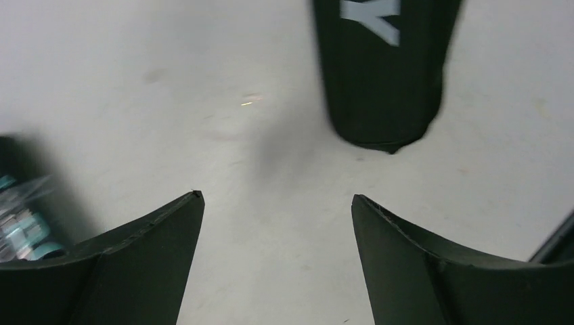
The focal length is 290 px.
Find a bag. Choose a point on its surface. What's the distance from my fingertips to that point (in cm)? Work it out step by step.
Where the fingertips would meet: pixel (275, 199), depth ~ 14.9 cm
Bag: pixel (383, 37), depth ~ 28.5 cm
Forward = object depth - fingertip depth = 28.5 - 14.9 = 13.6 cm
Right of the fingertips ~ 10.1 cm
Down from the fingertips ~ -14.3 cm
Distance = sqrt(forward**2 + right**2 + down**2) = sqrt(13.6**2 + 10.1**2 + (-14.3)**2) = 22.2 cm
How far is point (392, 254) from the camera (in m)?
0.09
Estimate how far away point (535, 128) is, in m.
0.30
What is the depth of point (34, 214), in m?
0.28
